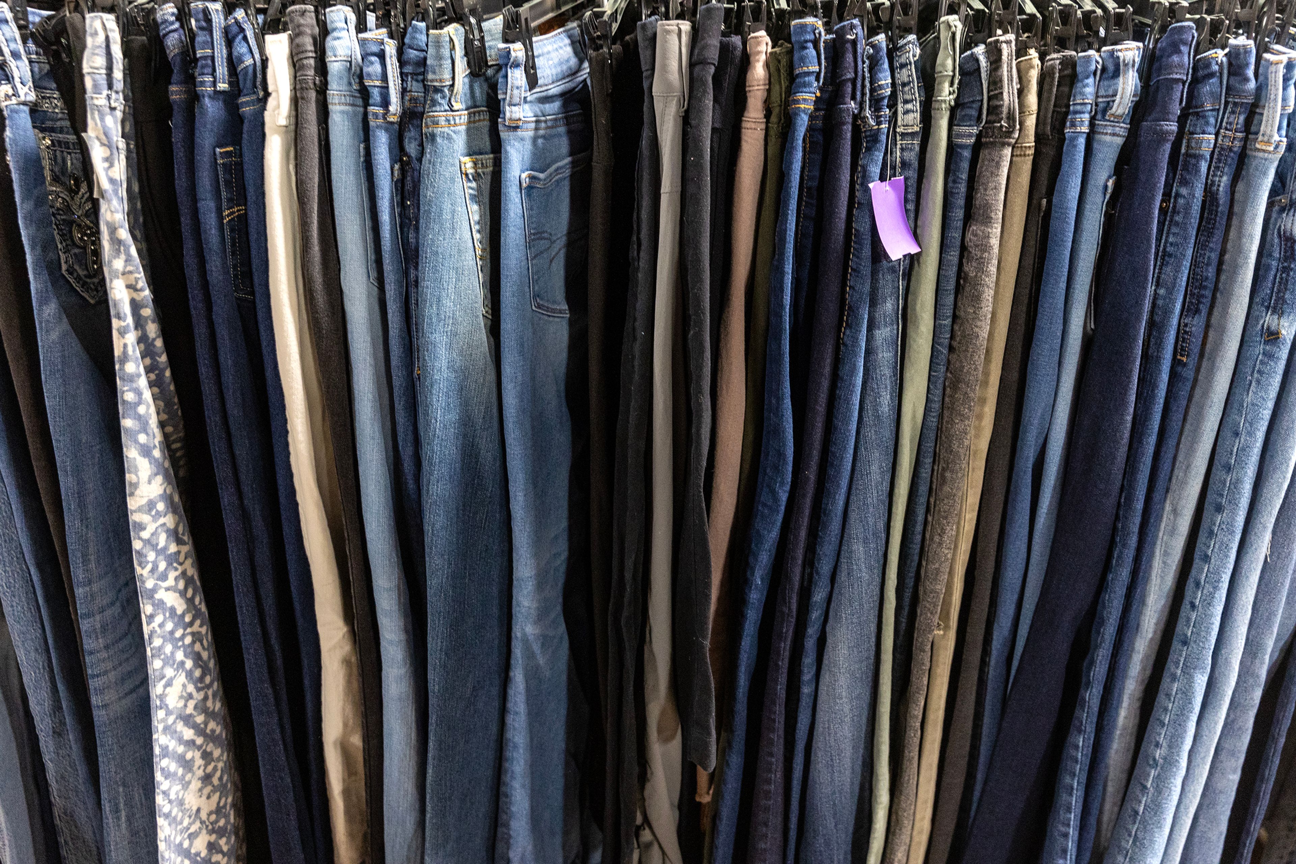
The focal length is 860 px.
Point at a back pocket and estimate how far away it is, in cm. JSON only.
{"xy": [73, 214], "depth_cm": 78.9}
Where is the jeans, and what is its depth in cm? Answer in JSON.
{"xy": [162, 512], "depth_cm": 81.4}
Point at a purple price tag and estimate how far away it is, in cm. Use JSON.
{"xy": [892, 218], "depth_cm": 77.3}
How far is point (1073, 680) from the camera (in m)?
0.89
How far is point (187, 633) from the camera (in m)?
0.85
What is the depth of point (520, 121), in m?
0.78
